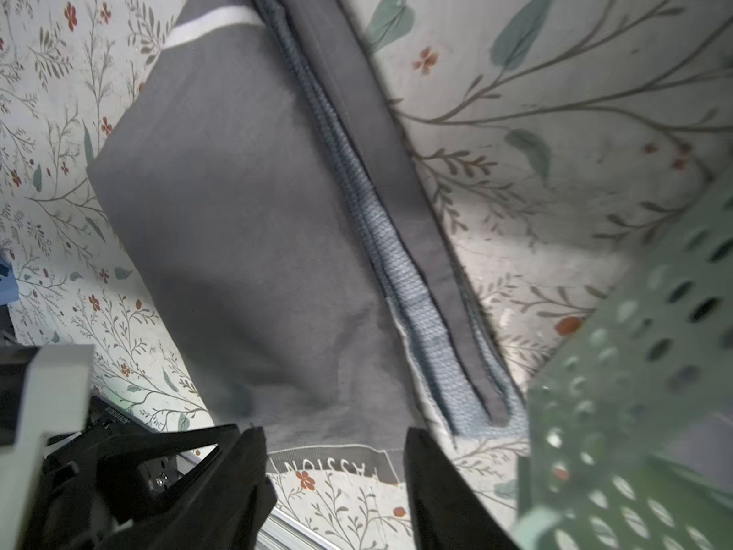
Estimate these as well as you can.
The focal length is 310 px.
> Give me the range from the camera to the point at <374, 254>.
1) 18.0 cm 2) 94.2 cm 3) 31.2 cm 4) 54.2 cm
1
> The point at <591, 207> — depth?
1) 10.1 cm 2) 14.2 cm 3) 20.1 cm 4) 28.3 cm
2
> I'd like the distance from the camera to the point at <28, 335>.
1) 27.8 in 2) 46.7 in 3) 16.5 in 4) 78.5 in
3
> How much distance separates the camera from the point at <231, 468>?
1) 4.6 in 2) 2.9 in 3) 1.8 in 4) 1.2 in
2
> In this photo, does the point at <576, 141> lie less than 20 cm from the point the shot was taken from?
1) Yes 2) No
1
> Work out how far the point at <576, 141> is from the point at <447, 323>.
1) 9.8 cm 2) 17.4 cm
1
